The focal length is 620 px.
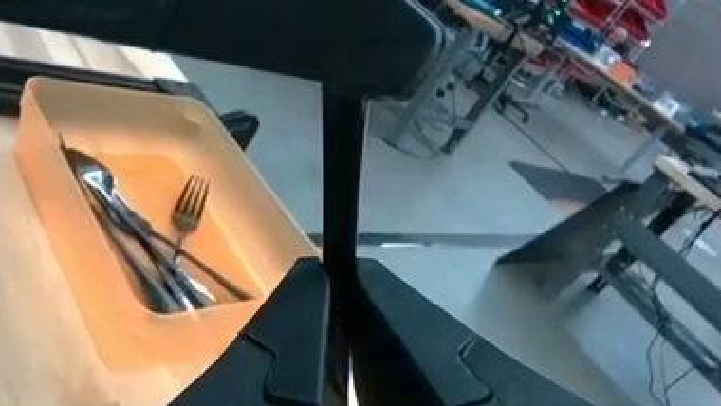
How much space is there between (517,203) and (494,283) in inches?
44.42

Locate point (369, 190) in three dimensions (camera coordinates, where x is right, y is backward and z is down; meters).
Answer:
(0.034, -2.969, -0.060)

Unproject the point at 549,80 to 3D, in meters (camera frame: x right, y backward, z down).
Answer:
(1.564, -5.344, -1.027)

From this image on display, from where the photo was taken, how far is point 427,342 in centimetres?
7.5

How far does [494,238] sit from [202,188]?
9.507ft

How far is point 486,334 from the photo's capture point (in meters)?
2.548

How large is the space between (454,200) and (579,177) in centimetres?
188.6

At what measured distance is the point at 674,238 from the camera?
3.295m

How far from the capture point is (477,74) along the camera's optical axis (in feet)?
13.203

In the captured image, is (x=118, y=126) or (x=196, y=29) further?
(x=118, y=126)

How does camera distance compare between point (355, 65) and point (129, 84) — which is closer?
point (355, 65)

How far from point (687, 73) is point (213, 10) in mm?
6334

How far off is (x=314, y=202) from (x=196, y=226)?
81.09 inches

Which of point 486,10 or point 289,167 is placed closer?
point 289,167

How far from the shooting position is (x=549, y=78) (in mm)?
5314

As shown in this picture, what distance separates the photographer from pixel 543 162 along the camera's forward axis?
483.7 cm

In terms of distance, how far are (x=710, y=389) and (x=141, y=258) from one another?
10.750 ft

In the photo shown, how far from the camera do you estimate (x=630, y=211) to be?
9.453 feet

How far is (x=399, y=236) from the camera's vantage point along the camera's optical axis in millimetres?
2766

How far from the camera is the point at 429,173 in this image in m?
3.567

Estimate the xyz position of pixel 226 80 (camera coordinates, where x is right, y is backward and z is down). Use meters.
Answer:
(-0.698, -3.154, -0.637)

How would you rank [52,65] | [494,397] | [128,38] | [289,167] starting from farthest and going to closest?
[289,167], [52,65], [128,38], [494,397]

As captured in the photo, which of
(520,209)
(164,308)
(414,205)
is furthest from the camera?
(520,209)
